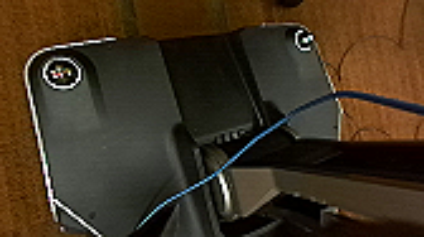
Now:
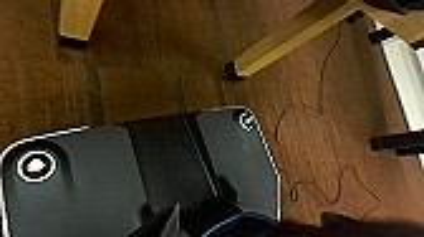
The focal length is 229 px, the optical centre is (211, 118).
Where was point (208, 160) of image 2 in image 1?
[253, 83]
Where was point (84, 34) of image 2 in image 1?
out of view
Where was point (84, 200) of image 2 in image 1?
[114, 114]
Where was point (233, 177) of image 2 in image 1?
[283, 105]
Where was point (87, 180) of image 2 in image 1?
[116, 93]
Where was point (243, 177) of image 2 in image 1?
[296, 106]
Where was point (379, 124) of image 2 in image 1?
out of view
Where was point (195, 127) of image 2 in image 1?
[238, 45]
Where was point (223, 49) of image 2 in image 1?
out of view
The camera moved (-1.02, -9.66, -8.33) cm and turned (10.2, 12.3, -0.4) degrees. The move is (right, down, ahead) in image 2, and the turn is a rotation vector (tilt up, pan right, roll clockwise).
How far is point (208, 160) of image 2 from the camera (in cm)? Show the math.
Same point in image 1: (253, 83)
Lens distortion: small
Corrected for the turn = (253, 83) rotated by (-10.2, -12.3, 0.4) degrees = (203, 125)
Shift in y = 125 - 160 = -35 px
Pixels from centre = 125 - 118 = 7 px
Depth = (focal length × move down - pixels from centre × move ahead) / shift = (229 × (-9.66) - 7 × (-8.33)) / (-35) = (-2212.14 - (-58.31)) / (-35) = -2153.83 / (-35) = 61.5 cm
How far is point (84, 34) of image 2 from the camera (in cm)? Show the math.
Same point in image 1: out of view, so can't triangulate
Depth ≈ 68.1 cm
